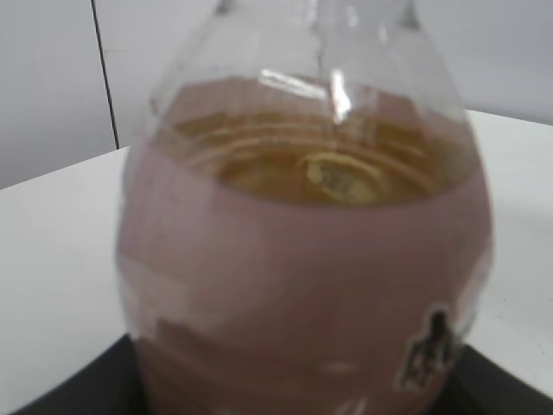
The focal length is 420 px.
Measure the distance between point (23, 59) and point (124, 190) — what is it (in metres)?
0.200

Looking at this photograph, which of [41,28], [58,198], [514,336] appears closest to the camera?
[514,336]

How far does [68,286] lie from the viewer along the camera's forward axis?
27.7cm

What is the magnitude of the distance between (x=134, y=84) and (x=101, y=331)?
0.405 m

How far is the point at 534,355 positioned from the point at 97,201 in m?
0.338

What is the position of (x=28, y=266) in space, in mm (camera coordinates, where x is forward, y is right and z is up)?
(294, -170, -50)

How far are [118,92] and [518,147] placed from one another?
49.8cm

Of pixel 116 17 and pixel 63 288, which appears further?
pixel 116 17

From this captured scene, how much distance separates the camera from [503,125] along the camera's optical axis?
55.7cm

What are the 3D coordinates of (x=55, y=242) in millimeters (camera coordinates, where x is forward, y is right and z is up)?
(318, -164, -37)

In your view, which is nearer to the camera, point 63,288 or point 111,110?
point 63,288

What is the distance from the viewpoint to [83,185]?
0.396 metres

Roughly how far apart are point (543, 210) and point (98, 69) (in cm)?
50.9

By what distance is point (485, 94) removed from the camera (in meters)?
0.623

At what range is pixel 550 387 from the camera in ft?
0.726

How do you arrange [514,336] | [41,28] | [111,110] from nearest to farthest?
[514,336] < [41,28] < [111,110]

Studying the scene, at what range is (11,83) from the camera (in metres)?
0.459

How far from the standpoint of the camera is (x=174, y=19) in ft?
1.915

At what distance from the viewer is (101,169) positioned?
16.71 inches

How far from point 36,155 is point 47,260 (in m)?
0.253

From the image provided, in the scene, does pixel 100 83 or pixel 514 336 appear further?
pixel 100 83

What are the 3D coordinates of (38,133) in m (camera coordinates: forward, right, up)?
(0.497, -0.276, 0.069)

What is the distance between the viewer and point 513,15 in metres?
0.564
